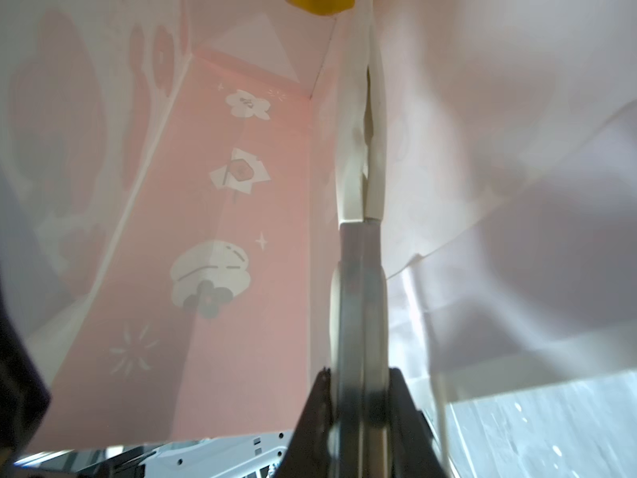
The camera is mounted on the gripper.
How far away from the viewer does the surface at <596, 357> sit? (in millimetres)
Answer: 109 mm
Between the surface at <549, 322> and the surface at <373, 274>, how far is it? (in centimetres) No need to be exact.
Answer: 12 cm
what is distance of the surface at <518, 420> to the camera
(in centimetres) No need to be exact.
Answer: 17 cm
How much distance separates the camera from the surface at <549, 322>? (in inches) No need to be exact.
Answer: 5 in
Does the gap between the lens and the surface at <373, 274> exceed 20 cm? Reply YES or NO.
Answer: NO
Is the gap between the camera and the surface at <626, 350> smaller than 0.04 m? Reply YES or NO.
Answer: NO
